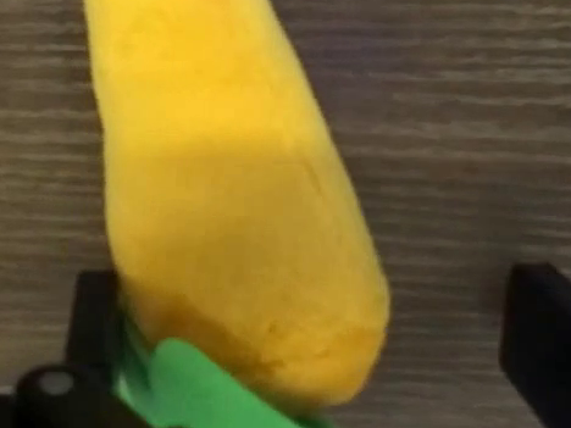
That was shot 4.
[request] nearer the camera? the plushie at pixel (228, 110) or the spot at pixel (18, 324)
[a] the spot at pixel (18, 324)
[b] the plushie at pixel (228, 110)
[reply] b
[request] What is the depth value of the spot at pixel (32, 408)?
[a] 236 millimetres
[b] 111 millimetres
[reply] b
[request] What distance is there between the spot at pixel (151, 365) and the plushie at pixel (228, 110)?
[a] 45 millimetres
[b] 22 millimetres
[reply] a
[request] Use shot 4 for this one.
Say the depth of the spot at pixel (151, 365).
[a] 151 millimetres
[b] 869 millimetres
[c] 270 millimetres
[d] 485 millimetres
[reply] a
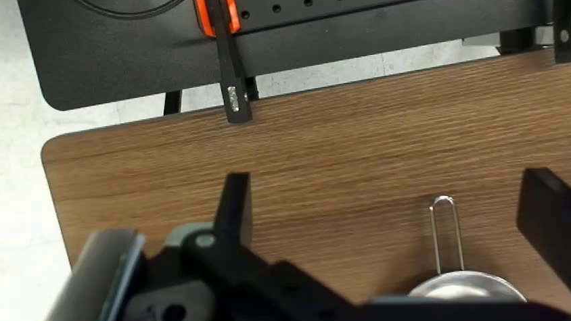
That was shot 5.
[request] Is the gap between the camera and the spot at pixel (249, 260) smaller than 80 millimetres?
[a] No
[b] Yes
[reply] a
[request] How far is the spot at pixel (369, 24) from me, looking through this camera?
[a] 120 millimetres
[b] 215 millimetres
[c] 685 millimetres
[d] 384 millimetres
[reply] d
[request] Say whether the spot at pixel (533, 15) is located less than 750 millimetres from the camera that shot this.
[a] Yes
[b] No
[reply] a
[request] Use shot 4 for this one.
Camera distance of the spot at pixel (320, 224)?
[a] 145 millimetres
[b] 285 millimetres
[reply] a
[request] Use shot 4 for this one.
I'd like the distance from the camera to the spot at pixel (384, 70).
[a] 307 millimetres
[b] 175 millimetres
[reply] b
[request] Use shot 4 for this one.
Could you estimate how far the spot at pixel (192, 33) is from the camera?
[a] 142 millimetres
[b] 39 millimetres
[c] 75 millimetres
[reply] a
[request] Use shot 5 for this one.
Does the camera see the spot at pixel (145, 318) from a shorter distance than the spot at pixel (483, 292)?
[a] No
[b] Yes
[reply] b
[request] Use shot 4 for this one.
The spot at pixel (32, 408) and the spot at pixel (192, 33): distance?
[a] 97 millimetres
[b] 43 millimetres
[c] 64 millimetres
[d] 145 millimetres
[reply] c
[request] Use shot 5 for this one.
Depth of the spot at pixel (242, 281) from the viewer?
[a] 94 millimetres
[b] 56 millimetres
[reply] a
